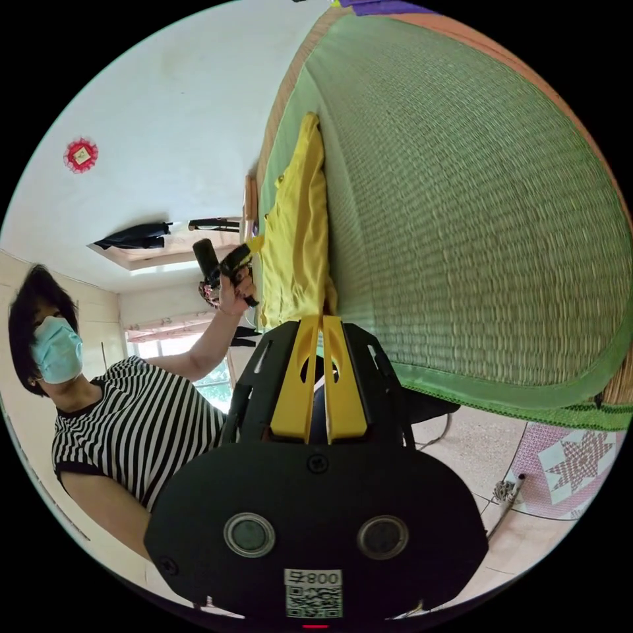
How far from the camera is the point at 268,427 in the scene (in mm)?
60

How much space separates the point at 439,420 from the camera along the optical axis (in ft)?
2.042

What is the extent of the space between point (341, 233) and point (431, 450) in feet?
3.136

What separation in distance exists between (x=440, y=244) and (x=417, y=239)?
0.019 m

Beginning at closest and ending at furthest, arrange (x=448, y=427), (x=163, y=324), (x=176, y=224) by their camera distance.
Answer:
1. (x=448, y=427)
2. (x=176, y=224)
3. (x=163, y=324)

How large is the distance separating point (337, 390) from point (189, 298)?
3349 mm

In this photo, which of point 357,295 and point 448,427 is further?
point 448,427

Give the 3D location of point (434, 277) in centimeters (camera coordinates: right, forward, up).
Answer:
(7.3, 10.5, 2.8)

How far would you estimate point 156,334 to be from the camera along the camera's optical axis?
2463 millimetres

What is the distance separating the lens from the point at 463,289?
0.285ft

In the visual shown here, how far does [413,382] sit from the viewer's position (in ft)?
0.413

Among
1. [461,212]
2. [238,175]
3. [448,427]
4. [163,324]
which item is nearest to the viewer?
[461,212]

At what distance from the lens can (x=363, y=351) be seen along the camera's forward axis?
9.2cm

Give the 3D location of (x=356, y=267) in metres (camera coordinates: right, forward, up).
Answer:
(0.036, 0.182, 0.055)

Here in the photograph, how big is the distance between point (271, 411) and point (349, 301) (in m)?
0.155

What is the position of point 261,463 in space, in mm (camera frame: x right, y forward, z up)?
(-17, 43, -41)

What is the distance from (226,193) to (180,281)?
7.193ft

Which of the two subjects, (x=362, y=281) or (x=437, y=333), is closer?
(x=437, y=333)

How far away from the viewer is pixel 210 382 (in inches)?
118.45

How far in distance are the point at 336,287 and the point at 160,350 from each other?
3837mm

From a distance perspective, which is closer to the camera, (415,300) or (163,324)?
(415,300)

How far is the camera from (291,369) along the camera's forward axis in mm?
83

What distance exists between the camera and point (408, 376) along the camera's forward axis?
130 millimetres
